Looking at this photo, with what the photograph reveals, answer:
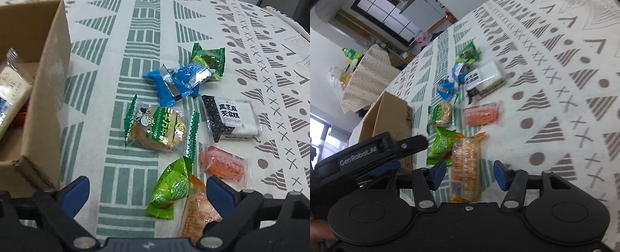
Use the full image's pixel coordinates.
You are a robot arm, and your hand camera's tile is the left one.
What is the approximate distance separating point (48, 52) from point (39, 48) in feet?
0.37

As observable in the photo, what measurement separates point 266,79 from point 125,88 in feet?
0.79

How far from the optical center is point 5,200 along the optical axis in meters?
0.07

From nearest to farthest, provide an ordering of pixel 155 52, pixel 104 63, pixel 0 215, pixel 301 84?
pixel 0 215 → pixel 104 63 → pixel 155 52 → pixel 301 84

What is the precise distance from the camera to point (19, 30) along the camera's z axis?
0.679 feet

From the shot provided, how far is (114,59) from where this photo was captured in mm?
289

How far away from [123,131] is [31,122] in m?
0.12

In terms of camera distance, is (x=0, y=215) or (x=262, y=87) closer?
(x=0, y=215)

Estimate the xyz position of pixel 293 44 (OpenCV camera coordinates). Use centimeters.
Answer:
(34.0, -19.8, 41.8)

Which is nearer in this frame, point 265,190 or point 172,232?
point 172,232

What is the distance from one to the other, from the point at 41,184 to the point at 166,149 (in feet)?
0.41

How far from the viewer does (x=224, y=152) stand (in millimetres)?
221

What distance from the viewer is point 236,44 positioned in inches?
14.51

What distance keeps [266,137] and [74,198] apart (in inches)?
9.99

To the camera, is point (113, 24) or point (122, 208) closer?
point (122, 208)

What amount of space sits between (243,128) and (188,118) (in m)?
0.07

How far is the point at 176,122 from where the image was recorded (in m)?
0.23

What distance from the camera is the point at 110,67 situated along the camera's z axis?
0.28 m

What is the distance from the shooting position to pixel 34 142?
4.51 inches

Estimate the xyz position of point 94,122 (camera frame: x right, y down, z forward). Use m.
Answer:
(-0.065, -0.004, 0.228)

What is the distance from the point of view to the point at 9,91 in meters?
0.17

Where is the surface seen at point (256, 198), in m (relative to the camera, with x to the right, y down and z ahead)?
(0.047, 0.033, 0.087)

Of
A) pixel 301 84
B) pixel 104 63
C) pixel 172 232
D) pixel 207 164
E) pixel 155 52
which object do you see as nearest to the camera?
pixel 172 232
